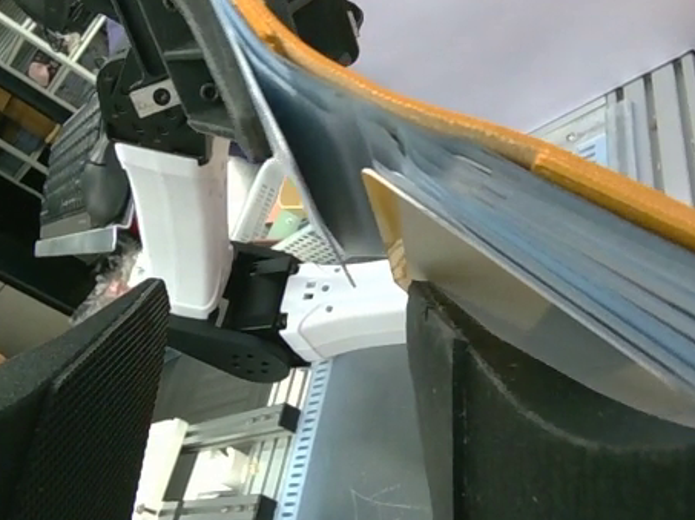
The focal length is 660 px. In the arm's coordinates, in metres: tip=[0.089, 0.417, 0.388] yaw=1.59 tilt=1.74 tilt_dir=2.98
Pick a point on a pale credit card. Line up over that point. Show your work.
Pale credit card: pixel (468, 289)
Where the gripper would land: below the picture
Error right in the picture ≈ 0.040 m
Error up in the picture ≈ -0.023 m (measured parallel to the ground, though from here the point appears above the landing spot)
Picture right, in the arm's axes = (cos(yaw), sin(yaw)) = (cos(1.59), sin(1.59)) = (-0.019, 1.000)
Picture up, in the arm's axes = (-sin(yaw), cos(yaw)) = (-1.000, -0.019)
Move = error right × picture right + error up × picture up = 0.040 × (-0.019, 1.000) + (-0.023) × (-1.000, -0.019) = (0.022, 0.040) m
New position = tip + move = (0.089, 0.417) + (0.022, 0.040) = (0.111, 0.457) m
Length of the move = √(0.022² + 0.040²) = 0.046 m
Lined up before moving (within 0.02 m)? 0.046 ≥ 0.02, so no
